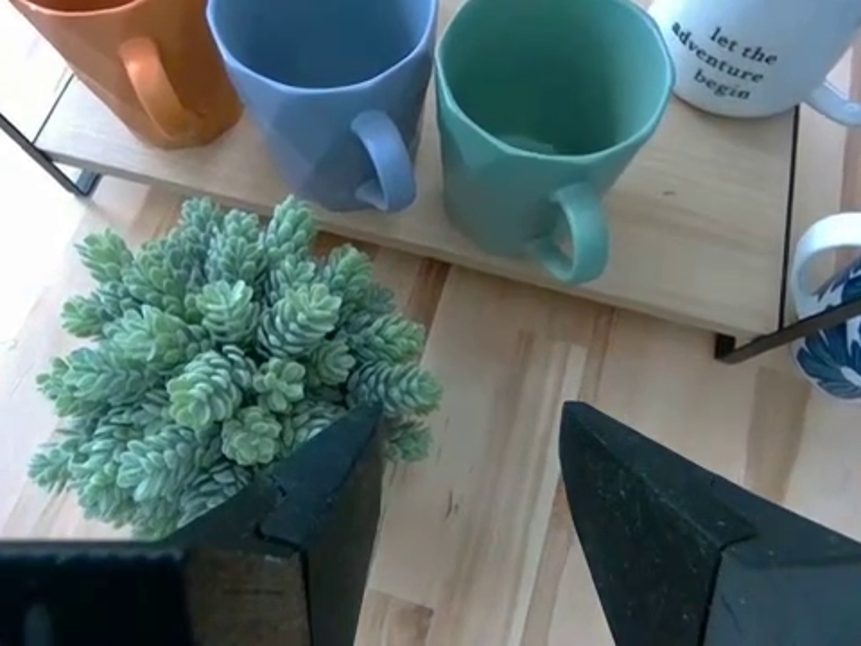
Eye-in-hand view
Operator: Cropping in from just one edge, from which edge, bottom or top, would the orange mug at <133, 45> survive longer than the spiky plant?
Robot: Bottom.
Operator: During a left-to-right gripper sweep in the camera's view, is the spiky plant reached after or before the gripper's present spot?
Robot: Before.
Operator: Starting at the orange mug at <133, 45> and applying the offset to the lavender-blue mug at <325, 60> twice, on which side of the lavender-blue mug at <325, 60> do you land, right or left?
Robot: Right.
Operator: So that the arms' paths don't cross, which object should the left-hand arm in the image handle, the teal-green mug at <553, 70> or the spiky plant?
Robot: The spiky plant.
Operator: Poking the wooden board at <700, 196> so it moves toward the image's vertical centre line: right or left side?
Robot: Right.
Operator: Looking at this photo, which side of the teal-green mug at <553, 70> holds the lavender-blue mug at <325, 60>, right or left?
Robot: Left.
